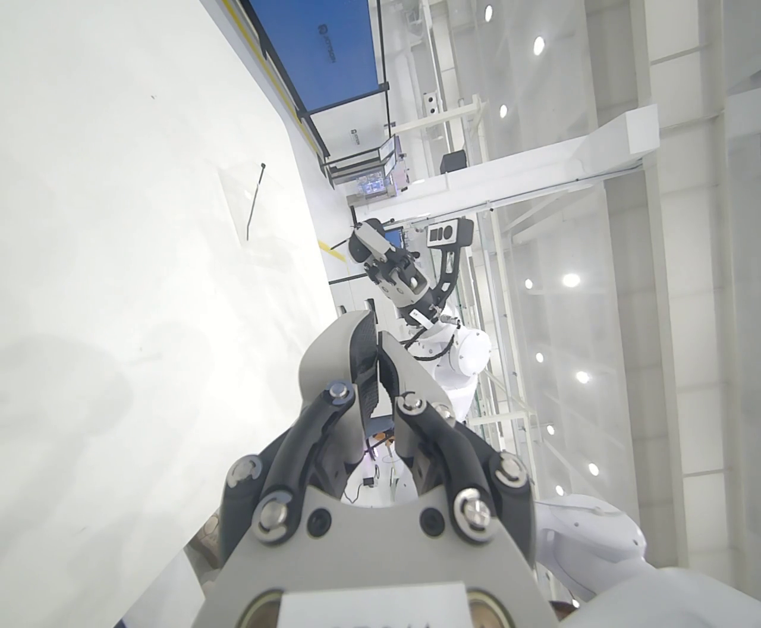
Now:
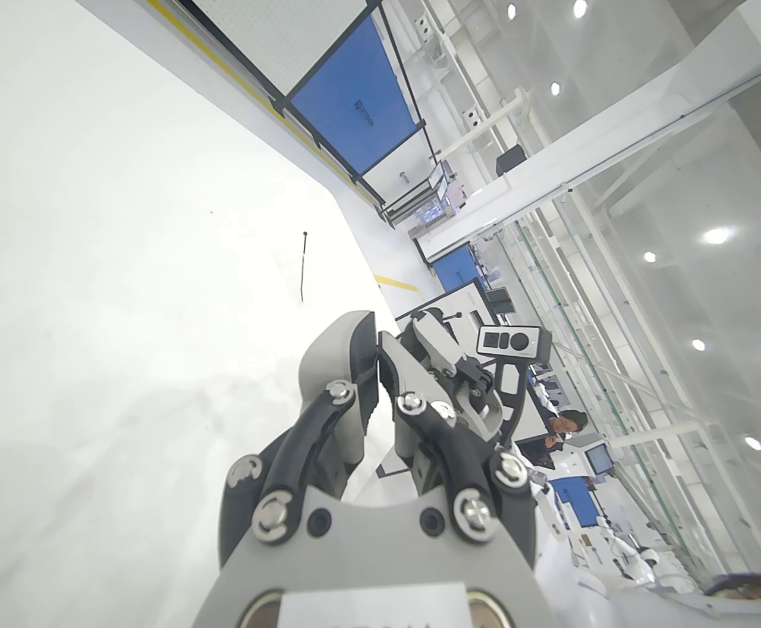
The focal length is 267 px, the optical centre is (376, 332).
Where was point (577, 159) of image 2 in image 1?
[503, 183]
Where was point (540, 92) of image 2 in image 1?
[491, 108]
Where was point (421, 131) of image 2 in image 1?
[382, 94]
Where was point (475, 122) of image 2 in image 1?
[433, 110]
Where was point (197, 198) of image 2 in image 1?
[141, 77]
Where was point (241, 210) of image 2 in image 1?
[189, 110]
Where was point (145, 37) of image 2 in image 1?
out of view
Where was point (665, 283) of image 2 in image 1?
[533, 306]
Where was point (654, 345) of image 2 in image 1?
[513, 352]
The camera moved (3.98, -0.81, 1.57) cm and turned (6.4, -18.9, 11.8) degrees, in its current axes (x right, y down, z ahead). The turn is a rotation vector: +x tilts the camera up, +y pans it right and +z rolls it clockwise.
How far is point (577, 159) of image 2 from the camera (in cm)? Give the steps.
Match in image 1: (503, 183)
Lens distortion: small
Corrected for the turn = (503, 183) rotated by (-6.4, 18.9, -11.8) degrees = (581, 157)
Parallax in x = 581 - 577 = 4 px, too small to triangulate
Depth by eye: about 290.2 cm
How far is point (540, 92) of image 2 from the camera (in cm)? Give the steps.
Match in image 1: (491, 108)
Lens distortion: small
Corrected for the turn = (491, 108) rotated by (-6.4, 18.9, -11.8) degrees = (543, 91)
Parallax in x = 543 - 540 = 3 px, too small to triangulate
Depth by eye: about 365.1 cm
